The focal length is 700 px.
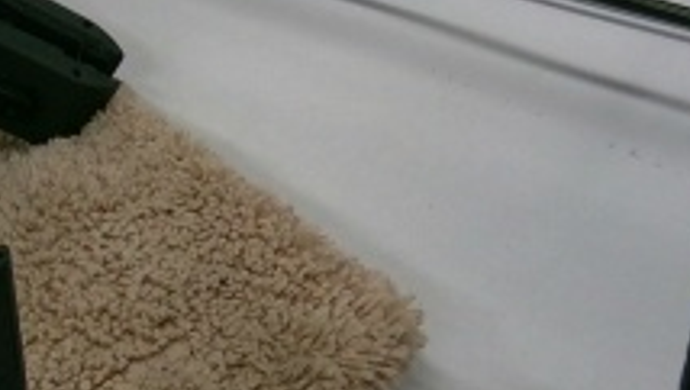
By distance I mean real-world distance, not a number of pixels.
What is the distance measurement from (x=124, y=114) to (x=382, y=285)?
82 millimetres

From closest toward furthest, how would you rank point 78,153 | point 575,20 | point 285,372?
point 285,372, point 78,153, point 575,20

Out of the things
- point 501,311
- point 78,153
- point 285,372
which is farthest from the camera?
point 78,153

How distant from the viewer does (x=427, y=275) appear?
148mm

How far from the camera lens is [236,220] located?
14.5 cm

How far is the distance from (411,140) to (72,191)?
8.0cm

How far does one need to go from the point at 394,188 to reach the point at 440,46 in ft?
0.157

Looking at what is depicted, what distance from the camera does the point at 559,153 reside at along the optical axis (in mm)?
164

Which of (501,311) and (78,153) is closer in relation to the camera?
(501,311)

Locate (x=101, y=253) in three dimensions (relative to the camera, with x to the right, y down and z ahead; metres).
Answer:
(-0.052, 0.012, 0.144)

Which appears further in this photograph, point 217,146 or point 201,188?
point 217,146

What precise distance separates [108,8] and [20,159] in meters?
0.073

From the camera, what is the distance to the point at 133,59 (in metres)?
0.201

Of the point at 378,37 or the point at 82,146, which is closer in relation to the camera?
the point at 82,146

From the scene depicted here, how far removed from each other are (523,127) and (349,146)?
0.134 feet

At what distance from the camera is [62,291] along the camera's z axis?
5.45 inches

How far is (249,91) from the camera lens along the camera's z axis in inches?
7.35

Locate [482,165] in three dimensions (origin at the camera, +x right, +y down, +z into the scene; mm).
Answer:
(31, -6, 164)

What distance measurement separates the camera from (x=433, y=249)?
152mm

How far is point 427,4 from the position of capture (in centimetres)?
19.9

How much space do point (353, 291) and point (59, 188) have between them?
74 millimetres

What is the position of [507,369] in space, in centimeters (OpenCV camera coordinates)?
(3.0, 3.3, 13.4)

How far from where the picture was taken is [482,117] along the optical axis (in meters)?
0.172
